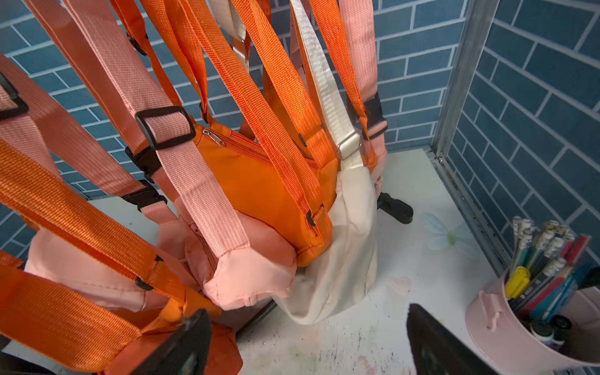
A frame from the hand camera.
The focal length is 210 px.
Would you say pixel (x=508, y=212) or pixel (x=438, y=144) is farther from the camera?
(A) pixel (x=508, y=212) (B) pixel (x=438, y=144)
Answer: B
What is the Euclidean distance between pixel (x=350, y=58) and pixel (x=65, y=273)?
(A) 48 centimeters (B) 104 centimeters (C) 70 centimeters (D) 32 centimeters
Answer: D
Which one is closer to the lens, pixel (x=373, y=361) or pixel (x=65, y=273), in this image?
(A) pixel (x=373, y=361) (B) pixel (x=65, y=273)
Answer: B
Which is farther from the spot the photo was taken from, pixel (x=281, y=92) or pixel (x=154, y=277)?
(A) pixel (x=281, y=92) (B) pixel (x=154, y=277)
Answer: A
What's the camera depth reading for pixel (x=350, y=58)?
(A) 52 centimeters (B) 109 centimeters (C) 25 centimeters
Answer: C
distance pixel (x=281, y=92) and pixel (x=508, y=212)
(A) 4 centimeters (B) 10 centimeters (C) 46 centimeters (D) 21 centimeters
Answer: C
